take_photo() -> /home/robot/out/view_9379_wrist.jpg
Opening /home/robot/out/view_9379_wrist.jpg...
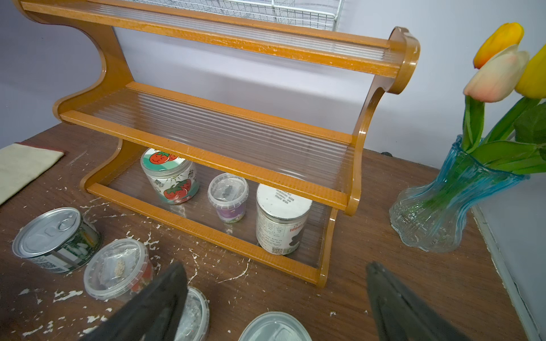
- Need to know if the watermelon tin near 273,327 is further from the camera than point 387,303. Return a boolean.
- true
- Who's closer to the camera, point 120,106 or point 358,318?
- point 358,318
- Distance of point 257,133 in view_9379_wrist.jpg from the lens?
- 32.6cm
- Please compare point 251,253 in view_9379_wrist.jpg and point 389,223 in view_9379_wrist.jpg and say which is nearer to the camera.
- point 251,253 in view_9379_wrist.jpg
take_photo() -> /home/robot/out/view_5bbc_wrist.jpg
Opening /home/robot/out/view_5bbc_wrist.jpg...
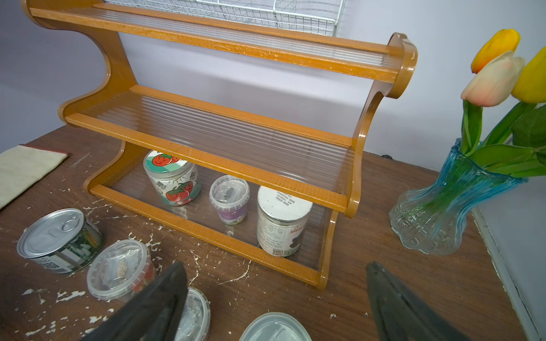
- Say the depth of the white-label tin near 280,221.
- 26.2cm
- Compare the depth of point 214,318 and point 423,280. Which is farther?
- point 423,280
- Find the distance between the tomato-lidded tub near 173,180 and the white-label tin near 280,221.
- 21.5cm
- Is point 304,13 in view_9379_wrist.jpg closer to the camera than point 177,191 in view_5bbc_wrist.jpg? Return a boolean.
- true
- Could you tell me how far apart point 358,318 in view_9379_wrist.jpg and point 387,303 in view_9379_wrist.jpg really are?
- 27.4cm
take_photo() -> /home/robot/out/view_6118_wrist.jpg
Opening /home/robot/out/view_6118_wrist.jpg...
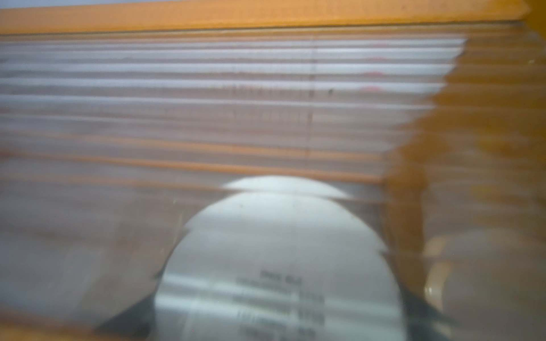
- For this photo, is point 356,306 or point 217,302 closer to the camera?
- point 356,306
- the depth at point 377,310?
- 6.5cm
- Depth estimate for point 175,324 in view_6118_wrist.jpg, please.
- 6.2cm
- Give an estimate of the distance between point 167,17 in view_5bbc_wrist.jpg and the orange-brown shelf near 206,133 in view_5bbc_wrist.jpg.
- 17.1cm
